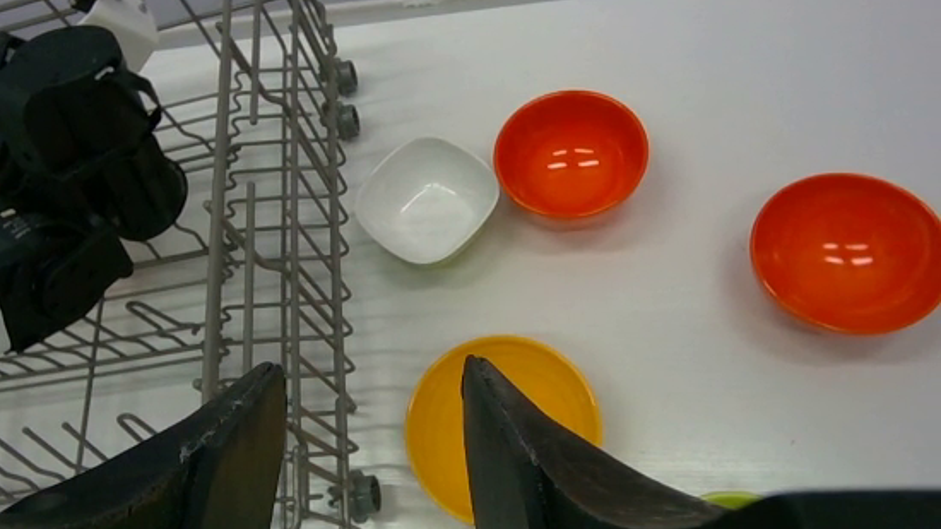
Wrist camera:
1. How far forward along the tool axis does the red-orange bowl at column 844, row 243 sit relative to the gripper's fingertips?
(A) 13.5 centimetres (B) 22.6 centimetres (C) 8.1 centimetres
B
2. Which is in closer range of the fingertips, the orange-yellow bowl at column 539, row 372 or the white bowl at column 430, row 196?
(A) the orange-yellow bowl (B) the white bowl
A
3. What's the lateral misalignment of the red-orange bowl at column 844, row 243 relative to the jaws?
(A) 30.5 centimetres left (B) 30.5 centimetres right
B
